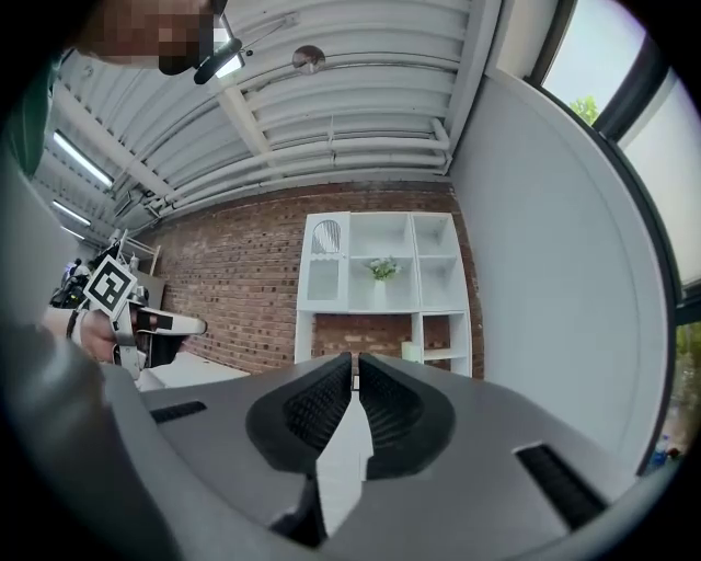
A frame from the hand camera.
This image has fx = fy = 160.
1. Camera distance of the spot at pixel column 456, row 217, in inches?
55.1 inches
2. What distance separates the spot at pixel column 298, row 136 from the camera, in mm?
1429 millimeters
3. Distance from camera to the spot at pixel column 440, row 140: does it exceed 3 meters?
no
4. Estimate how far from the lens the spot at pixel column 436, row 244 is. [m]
1.248 meters
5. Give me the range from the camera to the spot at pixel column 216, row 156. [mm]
1471 millimeters
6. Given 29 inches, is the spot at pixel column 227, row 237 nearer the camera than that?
no
